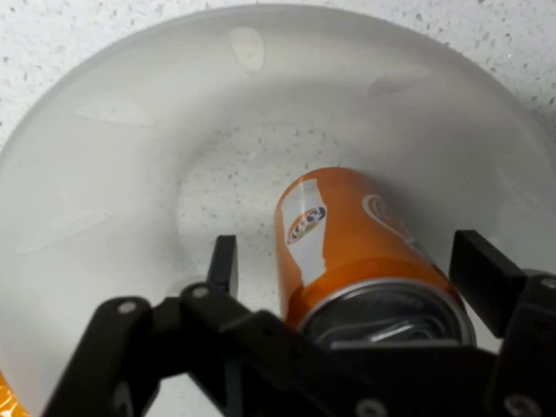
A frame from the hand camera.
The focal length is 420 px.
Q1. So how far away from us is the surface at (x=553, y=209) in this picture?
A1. about 134 millimeters

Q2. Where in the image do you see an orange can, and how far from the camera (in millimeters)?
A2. (x=364, y=255), 130 millimeters

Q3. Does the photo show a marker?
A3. nope

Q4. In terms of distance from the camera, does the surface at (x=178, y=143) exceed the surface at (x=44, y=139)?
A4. yep

